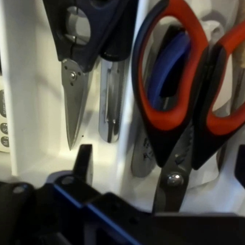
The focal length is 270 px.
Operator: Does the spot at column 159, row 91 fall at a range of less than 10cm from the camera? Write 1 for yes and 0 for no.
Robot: 0
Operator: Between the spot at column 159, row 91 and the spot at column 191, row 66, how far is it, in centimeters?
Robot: 2.9cm.
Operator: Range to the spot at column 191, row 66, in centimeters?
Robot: 16.2cm.
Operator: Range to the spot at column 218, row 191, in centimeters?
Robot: 23.3cm.
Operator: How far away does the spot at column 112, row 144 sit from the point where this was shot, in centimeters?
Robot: 24.9cm.
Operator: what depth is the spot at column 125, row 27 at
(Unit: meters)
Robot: 0.179m.
